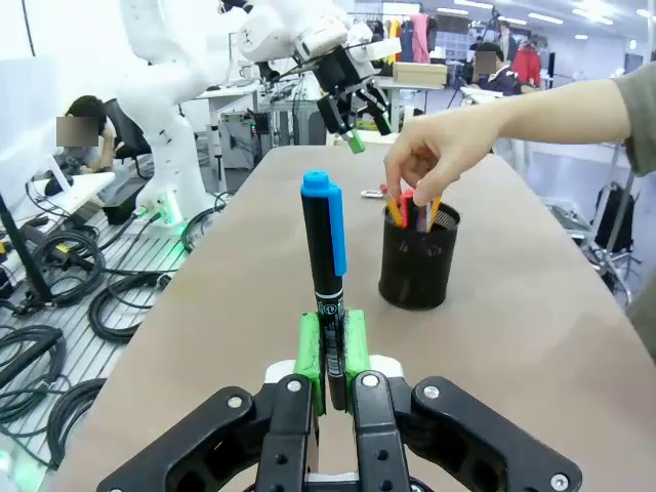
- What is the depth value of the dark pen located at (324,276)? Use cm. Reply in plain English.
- It's roughly 12.2 cm from the lens.
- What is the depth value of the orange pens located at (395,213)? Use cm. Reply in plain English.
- It's roughly 36.2 cm from the lens.
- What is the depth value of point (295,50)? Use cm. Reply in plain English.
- It's roughly 52.8 cm from the lens.
